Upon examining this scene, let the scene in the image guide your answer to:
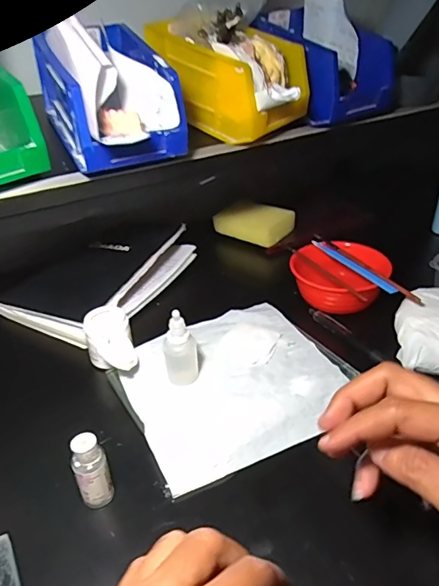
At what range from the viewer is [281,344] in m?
0.477

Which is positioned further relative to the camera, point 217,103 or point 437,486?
point 217,103

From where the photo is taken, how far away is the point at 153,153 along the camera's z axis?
1.415ft

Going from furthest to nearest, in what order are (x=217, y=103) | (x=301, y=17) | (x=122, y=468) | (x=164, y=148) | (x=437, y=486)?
1. (x=301, y=17)
2. (x=217, y=103)
3. (x=164, y=148)
4. (x=122, y=468)
5. (x=437, y=486)

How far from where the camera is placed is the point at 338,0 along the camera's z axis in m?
0.540

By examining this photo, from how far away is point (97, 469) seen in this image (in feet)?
1.089

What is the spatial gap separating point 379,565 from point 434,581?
0.107 feet

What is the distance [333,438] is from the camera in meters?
0.266

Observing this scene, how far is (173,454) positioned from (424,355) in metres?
0.244

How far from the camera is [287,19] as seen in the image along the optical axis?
58.3 centimetres

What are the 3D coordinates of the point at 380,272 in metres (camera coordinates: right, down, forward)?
(0.176, -0.022, 0.506)

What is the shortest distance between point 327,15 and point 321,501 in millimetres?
540

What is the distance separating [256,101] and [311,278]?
205mm

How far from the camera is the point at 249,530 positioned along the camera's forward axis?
12.90 inches

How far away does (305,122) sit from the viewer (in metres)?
0.546

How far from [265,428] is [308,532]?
3.41 inches

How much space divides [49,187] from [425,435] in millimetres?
373

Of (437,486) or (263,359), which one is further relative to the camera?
(263,359)

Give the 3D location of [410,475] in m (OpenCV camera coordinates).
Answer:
(0.104, 0.099, 0.252)

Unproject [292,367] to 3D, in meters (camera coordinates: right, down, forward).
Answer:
(0.071, 0.072, 0.449)

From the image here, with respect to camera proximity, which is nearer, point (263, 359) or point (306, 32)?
point (263, 359)

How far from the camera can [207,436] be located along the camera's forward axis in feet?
1.266

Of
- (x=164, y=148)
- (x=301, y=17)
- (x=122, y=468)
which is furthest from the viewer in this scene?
(x=301, y=17)
